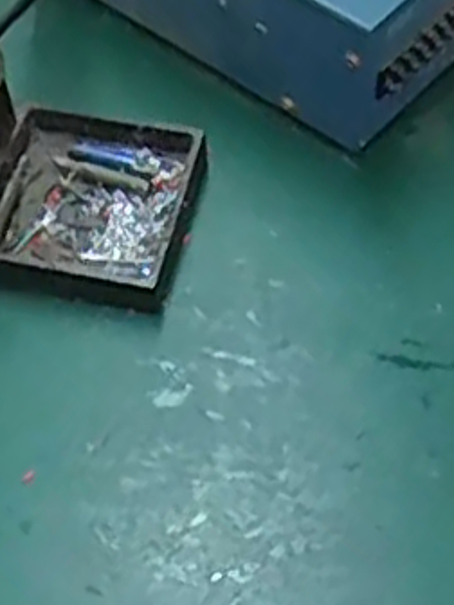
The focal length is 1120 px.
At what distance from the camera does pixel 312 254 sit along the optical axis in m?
0.42

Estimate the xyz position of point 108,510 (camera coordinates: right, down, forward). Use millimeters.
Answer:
(-37, 65, 359)

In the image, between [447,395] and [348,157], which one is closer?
[447,395]

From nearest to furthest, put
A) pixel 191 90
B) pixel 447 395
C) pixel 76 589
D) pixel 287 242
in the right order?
1. pixel 76 589
2. pixel 447 395
3. pixel 287 242
4. pixel 191 90

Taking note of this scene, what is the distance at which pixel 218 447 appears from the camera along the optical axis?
1.223 ft

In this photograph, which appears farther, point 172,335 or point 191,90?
point 191,90

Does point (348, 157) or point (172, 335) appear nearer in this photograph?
point (172, 335)

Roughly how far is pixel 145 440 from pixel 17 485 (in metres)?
0.04

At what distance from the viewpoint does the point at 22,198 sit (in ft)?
1.40

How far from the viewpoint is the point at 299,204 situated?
0.43m

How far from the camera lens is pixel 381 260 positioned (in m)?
0.42

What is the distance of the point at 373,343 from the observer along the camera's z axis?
39.6 centimetres

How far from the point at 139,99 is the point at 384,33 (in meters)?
0.12

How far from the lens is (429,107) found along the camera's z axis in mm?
461

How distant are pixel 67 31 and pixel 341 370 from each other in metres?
0.21

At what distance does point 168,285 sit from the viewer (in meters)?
0.41

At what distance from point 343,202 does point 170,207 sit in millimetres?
69

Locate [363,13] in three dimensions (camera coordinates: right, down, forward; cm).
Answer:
(4.8, -10.2, 38.9)

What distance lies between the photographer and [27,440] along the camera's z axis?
0.37 m

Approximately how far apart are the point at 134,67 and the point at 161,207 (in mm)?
94

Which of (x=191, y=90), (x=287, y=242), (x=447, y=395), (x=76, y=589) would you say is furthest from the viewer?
(x=191, y=90)

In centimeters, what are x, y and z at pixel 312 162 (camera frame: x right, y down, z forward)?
(3.4, -5.6, 44.4)

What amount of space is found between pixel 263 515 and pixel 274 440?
0.03 m
